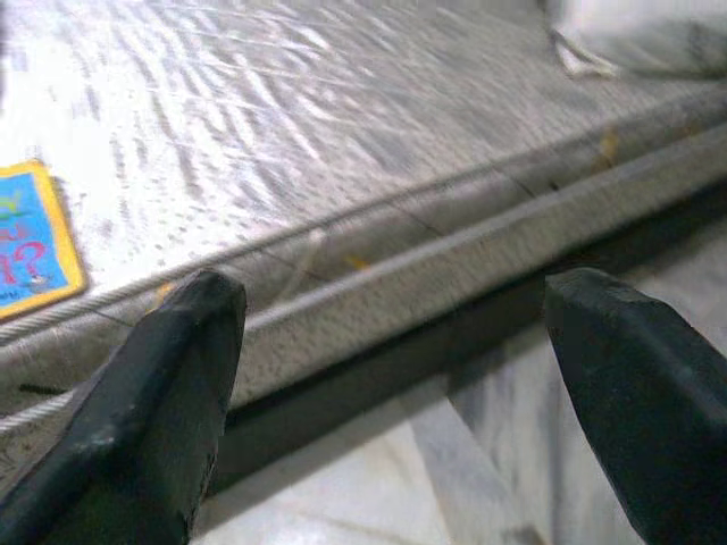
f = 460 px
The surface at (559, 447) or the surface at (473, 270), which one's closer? The surface at (473, 270).
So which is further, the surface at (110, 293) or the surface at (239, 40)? The surface at (239, 40).
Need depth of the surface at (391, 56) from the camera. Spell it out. Sixty-seven centimetres.
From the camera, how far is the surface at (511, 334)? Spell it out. Eighty-five centimetres.
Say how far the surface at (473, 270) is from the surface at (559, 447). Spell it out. Thirty-seven centimetres.
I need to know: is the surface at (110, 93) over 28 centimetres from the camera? Yes.
